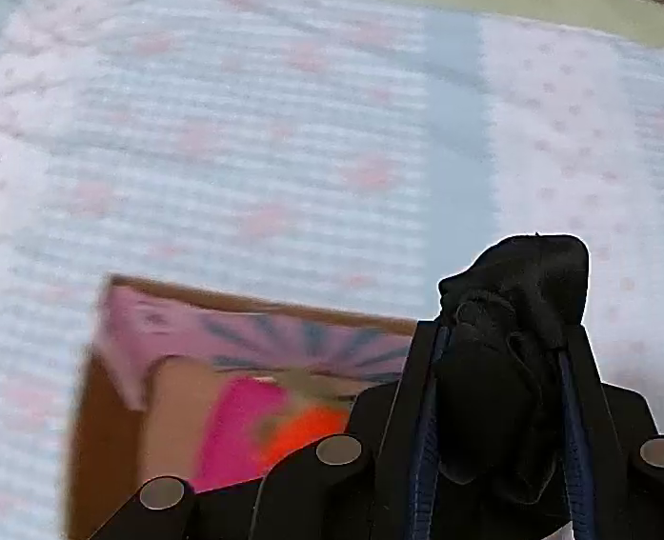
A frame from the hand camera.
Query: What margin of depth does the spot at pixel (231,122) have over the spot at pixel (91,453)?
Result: 223 mm
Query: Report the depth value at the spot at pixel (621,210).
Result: 524 mm
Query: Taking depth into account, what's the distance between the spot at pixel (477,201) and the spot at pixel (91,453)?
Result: 391 mm
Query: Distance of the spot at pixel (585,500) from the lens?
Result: 71 mm
